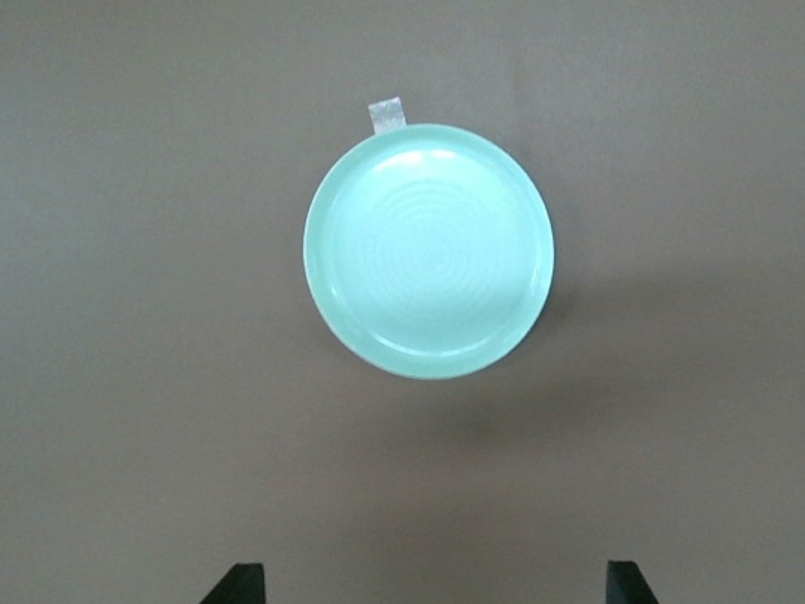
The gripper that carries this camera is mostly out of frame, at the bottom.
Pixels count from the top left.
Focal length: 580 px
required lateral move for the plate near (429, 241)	Left.
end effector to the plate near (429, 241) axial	28.4 centimetres.
